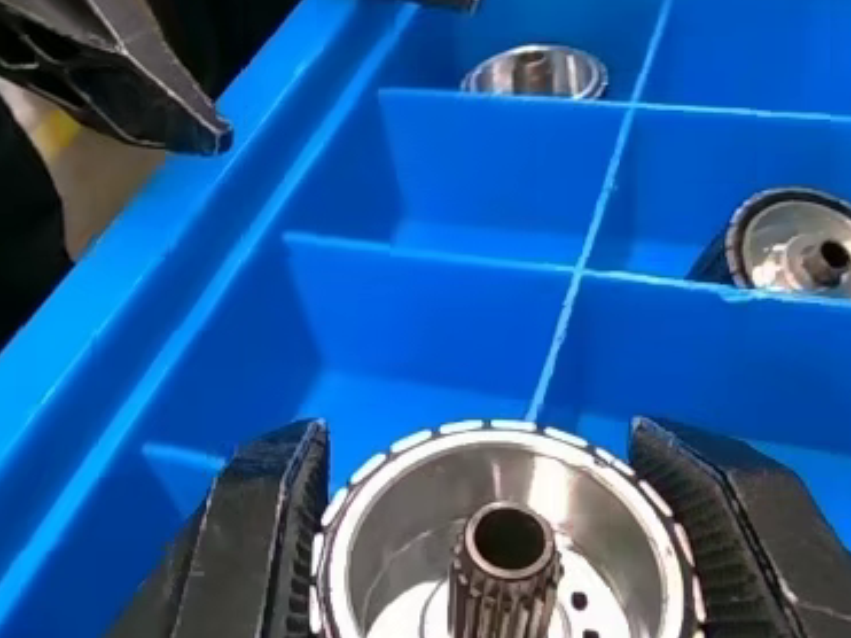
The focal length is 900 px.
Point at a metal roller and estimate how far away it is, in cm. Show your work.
Pixel: (501, 623)
Endpoints: (313, 632), (703, 632)
Apparent size = 703 - 313 = 390 px
True size: about 3.3 cm
Distance = focal length * true size / apparent size = 900 * 3.3 / 390 = 7.6 cm
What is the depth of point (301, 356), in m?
0.17
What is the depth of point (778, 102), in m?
0.20
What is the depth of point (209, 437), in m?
0.14
